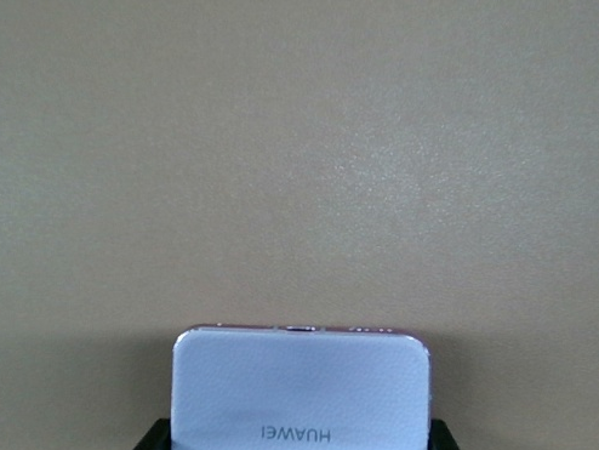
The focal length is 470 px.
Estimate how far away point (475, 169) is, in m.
0.147
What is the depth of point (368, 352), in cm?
12.8
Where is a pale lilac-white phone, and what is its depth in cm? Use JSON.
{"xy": [300, 422], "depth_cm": 12.8}
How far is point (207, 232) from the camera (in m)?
0.149
